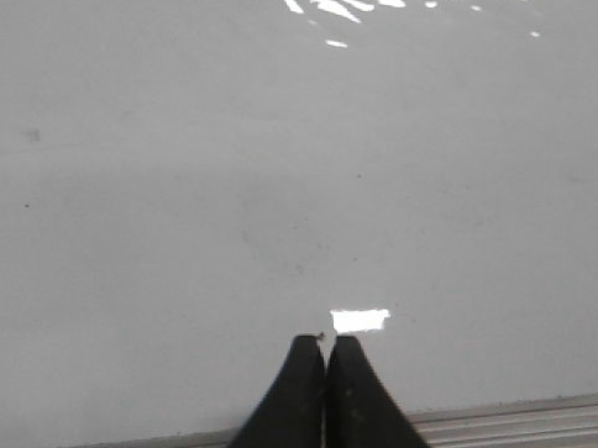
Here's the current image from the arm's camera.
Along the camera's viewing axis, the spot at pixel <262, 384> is seven inches out.
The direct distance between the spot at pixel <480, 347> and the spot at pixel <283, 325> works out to two inches.
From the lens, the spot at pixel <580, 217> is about six inches away.
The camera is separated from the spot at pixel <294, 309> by seven inches.
